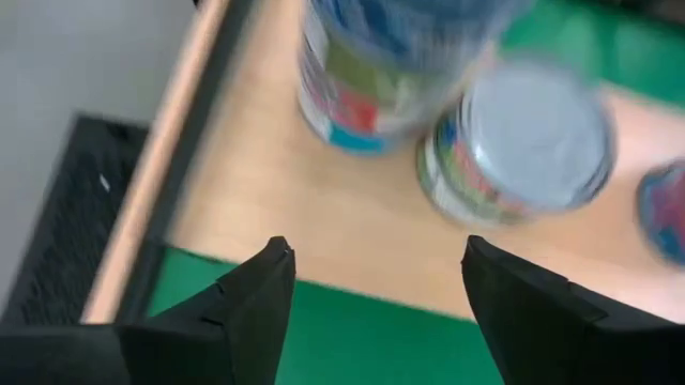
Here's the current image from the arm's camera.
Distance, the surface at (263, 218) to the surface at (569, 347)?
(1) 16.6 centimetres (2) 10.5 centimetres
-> (1) 16.6 centimetres
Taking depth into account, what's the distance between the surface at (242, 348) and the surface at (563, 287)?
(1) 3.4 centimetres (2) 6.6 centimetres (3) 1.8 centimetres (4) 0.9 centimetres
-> (2) 6.6 centimetres
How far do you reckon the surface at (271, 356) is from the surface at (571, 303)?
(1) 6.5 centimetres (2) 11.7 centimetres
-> (1) 6.5 centimetres
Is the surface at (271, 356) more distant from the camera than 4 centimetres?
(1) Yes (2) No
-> (1) Yes
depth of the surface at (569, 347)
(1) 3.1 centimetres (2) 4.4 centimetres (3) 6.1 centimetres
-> (3) 6.1 centimetres
